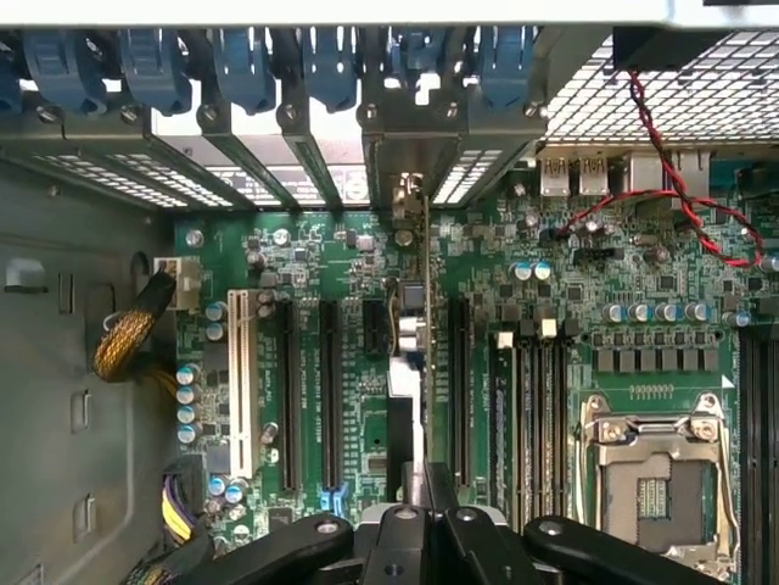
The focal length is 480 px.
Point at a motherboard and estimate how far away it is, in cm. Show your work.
Pixel: (588, 384)
Opposite edges: (178, 354), (759, 393)
Size in pixels = √((759 - 178)² + (393 - 354)²) = 582 px
Real size ≈ 28.4 cm
Depth = focal length · real size / size in pixels = 480 · 28.4 / 582 = 23.4 cm
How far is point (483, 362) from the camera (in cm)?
23.3
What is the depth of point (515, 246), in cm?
23.3
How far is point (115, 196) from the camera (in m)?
0.186
